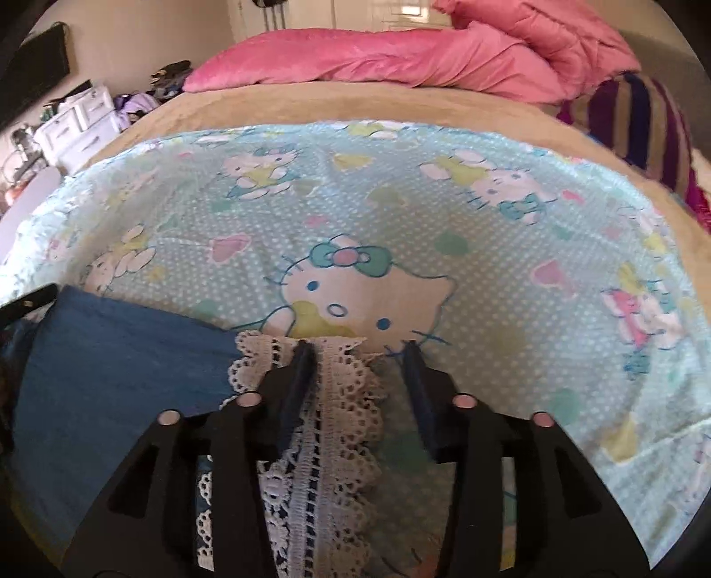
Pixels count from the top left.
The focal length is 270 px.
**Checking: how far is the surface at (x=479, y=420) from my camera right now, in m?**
approx. 0.065m

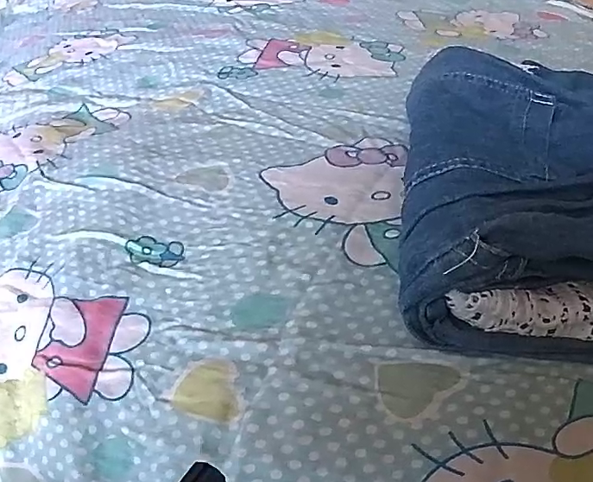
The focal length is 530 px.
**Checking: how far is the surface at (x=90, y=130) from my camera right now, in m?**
approx. 0.332m

